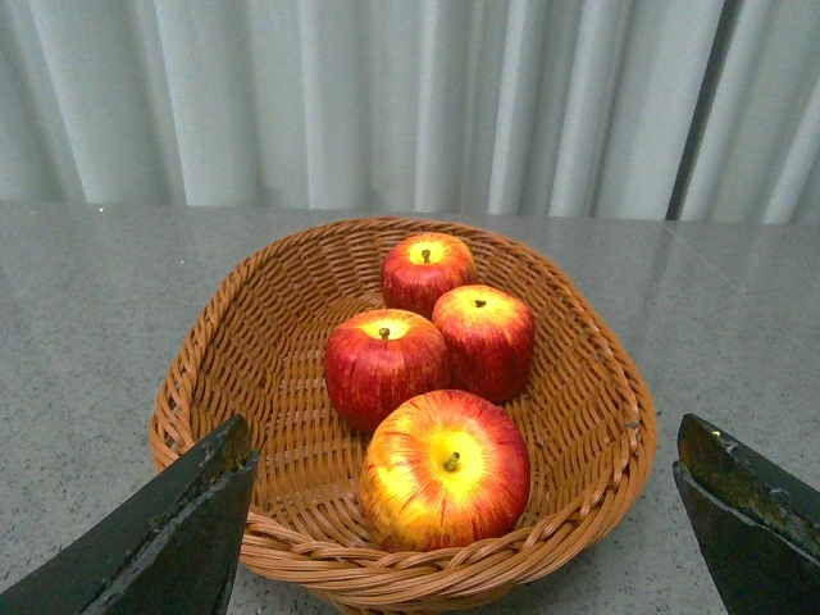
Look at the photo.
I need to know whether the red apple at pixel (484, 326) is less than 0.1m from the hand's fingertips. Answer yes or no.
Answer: No.
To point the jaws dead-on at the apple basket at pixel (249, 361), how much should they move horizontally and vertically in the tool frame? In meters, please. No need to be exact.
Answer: 0.11m left / 0.12m down.
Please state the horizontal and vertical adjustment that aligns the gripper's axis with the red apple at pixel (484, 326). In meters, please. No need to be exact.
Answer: 0.04m right / 0.09m down.
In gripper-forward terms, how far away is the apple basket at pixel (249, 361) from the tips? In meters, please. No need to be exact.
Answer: 0.19m.
